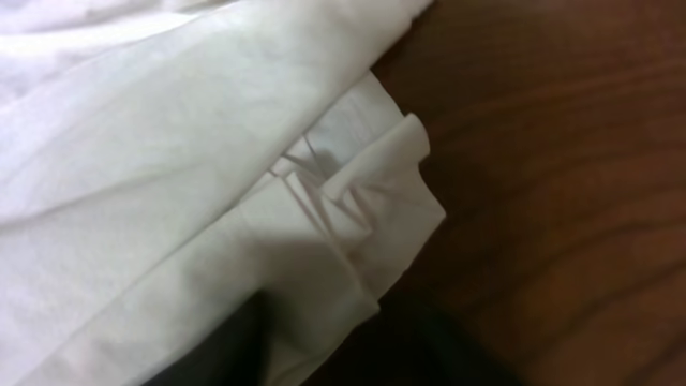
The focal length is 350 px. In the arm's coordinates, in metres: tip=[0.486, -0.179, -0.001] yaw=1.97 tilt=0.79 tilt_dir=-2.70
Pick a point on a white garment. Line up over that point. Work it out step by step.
White garment: at (187, 203)
Going straight down, the gripper lands at: (339, 319)
Error right in the image ≈ -0.045 m
Error up in the image ≈ 0.031 m
Image right, in the arm's axes = (cos(yaw), sin(yaw)) = (cos(1.97), sin(1.97)) = (-0.389, 0.921)
Image up, in the arm's axes = (-sin(yaw), cos(yaw)) = (-0.921, -0.389)
Move = error right × image right + error up × image up = -0.045 × (-0.389, 0.921) + 0.031 × (-0.921, -0.389) = (-0.011, -0.054) m
Target = tip + move = (0.486, -0.179) + (-0.011, -0.054) = (0.475, -0.233) m
Length of the move = √((-0.011)² + (-0.054)²) = 0.055 m
Already lined up (within 0.02 m)? 0.055 ≥ 0.02, so no
